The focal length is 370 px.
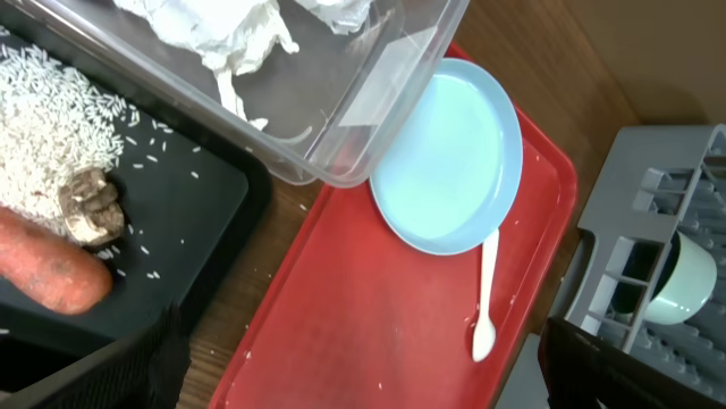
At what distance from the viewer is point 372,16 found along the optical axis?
314 millimetres

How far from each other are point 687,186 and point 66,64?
58.3 cm

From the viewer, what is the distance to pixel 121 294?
25.6cm

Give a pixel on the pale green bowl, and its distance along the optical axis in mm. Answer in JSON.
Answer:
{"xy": [682, 280], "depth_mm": 379}

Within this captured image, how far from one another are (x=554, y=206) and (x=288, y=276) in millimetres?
335

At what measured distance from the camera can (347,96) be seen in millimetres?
311

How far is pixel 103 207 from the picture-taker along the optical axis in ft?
0.747

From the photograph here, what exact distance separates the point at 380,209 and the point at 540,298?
0.274 metres

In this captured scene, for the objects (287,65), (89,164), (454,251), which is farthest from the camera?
(454,251)

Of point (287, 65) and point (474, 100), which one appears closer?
point (287, 65)

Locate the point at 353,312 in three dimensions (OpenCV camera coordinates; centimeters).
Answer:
(-1.0, 9.9, 34.1)

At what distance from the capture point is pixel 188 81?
0.841 feet

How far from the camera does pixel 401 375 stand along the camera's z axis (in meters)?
0.373

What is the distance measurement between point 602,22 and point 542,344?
18.78 inches

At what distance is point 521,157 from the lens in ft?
1.283

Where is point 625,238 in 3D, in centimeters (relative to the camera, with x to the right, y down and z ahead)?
(30.9, 3.8, 43.0)

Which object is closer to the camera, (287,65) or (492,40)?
(287,65)

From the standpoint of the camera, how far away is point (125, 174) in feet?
0.818
